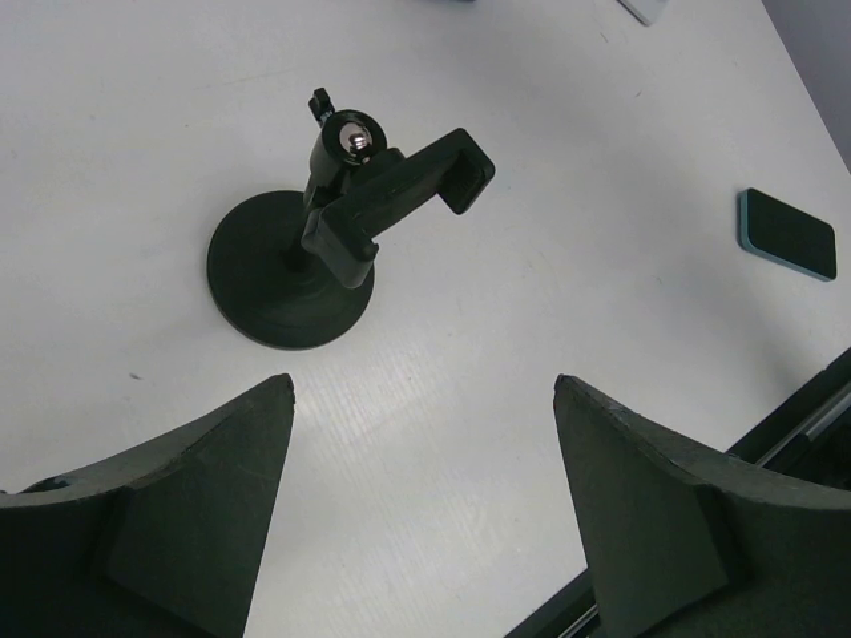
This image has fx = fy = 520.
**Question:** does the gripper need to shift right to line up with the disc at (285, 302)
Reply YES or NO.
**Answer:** NO

